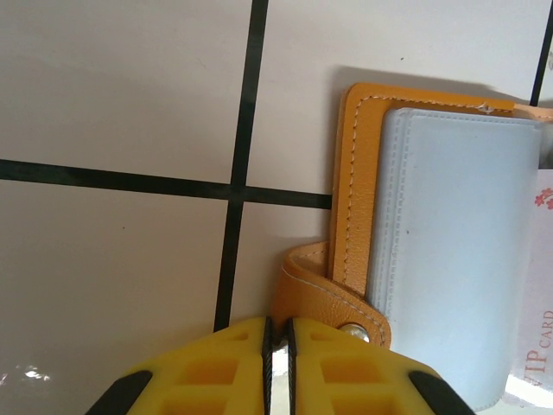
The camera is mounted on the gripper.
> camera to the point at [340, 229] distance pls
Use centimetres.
Roughly 9.0 cm
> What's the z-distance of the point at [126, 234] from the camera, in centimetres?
Roughly 7.8 cm
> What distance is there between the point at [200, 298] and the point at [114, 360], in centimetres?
Roughly 2.4 cm
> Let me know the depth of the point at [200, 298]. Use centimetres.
Roughly 8.6 cm
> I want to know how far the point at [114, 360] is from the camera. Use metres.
Roughly 0.081 m
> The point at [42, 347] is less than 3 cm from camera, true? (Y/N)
N
